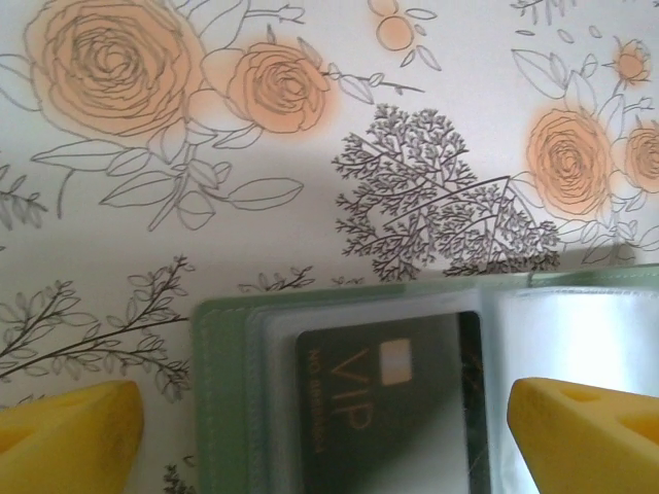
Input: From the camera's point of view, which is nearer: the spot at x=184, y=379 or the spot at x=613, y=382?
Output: Of the spot at x=184, y=379 and the spot at x=613, y=382, the lower depth value goes to the spot at x=184, y=379.
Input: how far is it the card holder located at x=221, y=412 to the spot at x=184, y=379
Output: Measured in 3D, the distance from the card holder located at x=221, y=412 to the spot at x=184, y=379 is 0.5 inches.
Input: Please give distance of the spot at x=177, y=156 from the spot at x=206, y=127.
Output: A string stretched from the spot at x=177, y=156 to the spot at x=206, y=127 would measure 0.4 inches.
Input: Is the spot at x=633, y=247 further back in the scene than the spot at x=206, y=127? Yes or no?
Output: yes
